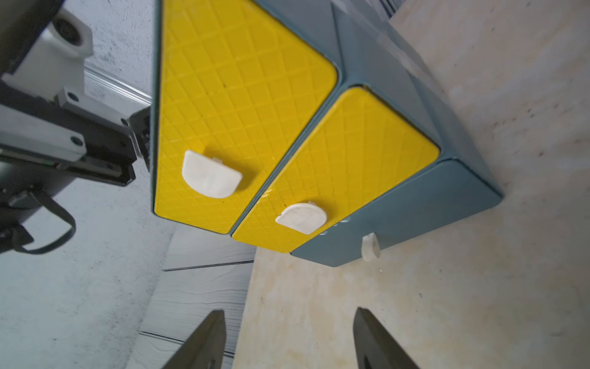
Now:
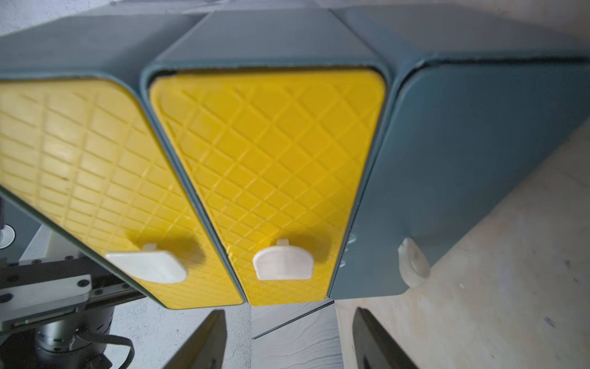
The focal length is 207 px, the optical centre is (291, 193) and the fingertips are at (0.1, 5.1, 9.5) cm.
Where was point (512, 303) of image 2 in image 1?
[406, 284]
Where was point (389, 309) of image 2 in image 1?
[316, 275]
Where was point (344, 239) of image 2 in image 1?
[343, 218]
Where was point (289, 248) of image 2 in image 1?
[320, 210]
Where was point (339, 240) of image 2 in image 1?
[341, 218]
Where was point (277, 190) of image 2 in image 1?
[345, 173]
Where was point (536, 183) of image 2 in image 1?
[446, 231]
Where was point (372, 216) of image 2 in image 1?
[366, 213]
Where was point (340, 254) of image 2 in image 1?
[330, 226]
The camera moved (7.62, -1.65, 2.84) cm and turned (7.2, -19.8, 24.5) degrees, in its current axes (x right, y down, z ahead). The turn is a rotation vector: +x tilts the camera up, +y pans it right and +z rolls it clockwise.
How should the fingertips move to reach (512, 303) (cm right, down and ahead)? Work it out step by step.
In image 1: (406, 284)
Lens distortion: small, but non-square pixels can throw off triangulation
Depth ≈ 10.1 cm
Right of the camera ≈ 10.9 cm
Down from the camera ≈ 5.0 cm
Offset = (right, down, depth) - fingertips = (10.9, 5.0, 10.1) - (0.1, 5.1, 9.5) = (10.8, -0.1, 0.6) cm
Between the fingers? no
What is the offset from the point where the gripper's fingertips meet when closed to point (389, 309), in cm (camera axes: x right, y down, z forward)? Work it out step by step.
In image 1: (316, 275)
Lens distortion: small, but non-square pixels can throw off triangulation
Depth ≈ 22.9 cm
Right of the camera ≈ 10.9 cm
Down from the camera ≈ 11.9 cm
Offset = (right, down, depth) - fingertips = (10.9, 11.9, 22.9) - (0.1, 5.1, 9.5) = (10.8, 6.8, 13.4) cm
Between the fingers? no
